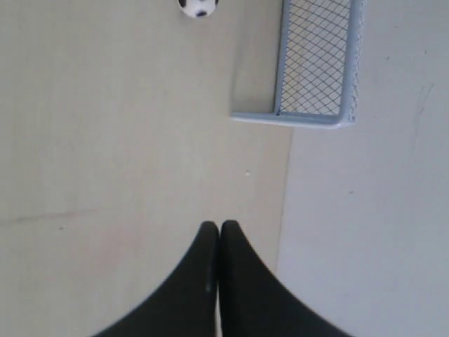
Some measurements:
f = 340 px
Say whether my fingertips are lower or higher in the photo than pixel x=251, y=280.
Higher.
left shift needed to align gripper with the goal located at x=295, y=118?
No
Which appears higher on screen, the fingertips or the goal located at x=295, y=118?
The goal located at x=295, y=118.
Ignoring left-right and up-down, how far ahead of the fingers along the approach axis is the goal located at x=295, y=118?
0.206 metres forward.
